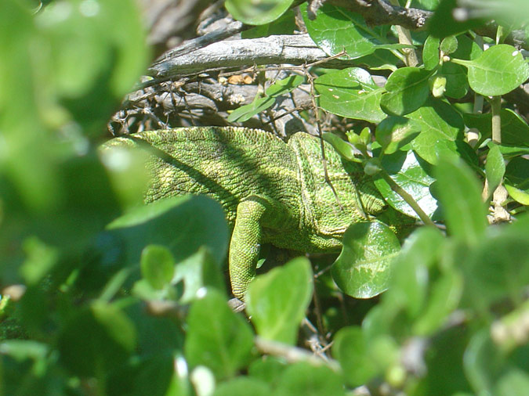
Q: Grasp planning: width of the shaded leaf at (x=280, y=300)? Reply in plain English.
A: About 0.8 inches, judging by the image.
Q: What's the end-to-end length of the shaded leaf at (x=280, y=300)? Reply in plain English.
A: Maybe 1.1 inches.
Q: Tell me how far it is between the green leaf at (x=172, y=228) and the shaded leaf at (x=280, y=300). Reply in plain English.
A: 2.0 inches
